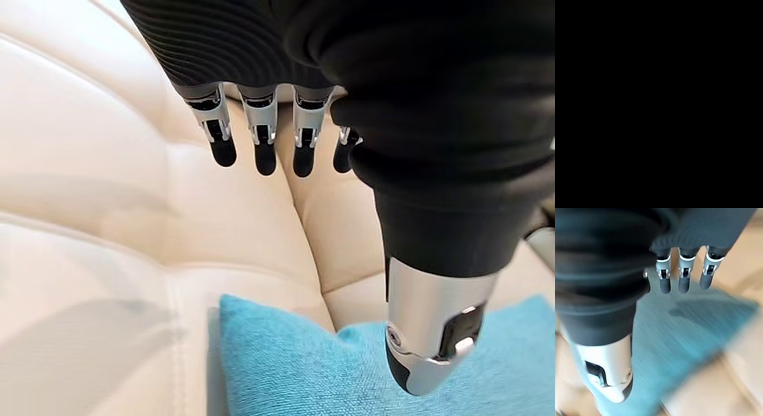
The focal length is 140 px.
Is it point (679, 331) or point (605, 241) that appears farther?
point (679, 331)

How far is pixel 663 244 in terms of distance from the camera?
0.066 metres

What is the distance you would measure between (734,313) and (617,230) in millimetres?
209

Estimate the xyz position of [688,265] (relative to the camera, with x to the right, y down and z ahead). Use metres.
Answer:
(0.034, -0.054, 0.161)

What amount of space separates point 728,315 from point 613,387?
0.649 ft

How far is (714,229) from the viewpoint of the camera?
5.8 centimetres

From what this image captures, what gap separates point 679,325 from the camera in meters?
0.227

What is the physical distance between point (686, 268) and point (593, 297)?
14.2 centimetres

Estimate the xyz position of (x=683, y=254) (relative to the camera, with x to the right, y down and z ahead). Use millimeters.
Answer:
(25, -58, 144)

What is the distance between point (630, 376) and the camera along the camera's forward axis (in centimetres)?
7.6

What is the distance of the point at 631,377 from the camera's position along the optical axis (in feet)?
0.260

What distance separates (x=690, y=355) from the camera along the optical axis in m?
0.219

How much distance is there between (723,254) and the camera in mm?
127

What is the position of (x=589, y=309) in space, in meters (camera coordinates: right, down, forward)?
(-0.024, -0.001, 0.047)

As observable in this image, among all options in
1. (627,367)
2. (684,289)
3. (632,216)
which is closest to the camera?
(632,216)

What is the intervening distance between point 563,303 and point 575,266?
0.046ft

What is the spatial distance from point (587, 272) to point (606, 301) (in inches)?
0.41

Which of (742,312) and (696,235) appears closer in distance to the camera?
(696,235)

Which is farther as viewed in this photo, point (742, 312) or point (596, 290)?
point (742, 312)

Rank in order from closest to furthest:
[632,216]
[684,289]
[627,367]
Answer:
[632,216], [627,367], [684,289]

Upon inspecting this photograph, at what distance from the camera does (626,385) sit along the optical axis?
0.075 metres

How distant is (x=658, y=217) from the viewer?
0.048 metres

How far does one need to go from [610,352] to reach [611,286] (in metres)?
0.029
